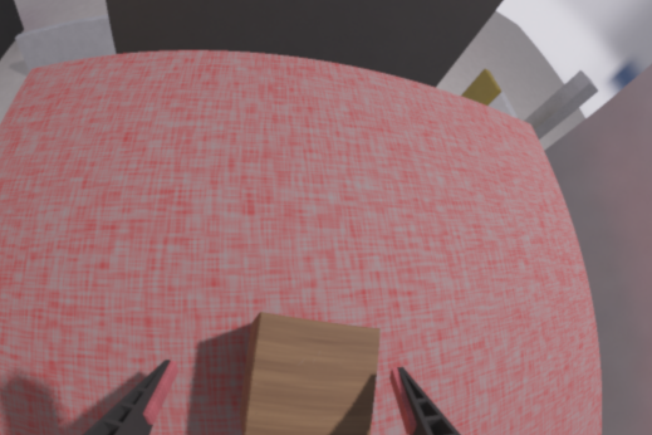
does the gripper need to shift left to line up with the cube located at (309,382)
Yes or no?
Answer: no
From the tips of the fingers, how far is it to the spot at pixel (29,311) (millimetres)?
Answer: ~165 millimetres
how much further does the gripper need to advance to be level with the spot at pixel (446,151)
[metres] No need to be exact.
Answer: ~0.18 metres
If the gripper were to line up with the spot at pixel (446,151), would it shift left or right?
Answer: right
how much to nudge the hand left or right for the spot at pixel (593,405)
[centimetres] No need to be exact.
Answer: 35 centimetres right
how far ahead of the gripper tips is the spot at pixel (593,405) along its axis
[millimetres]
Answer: ~43 millimetres
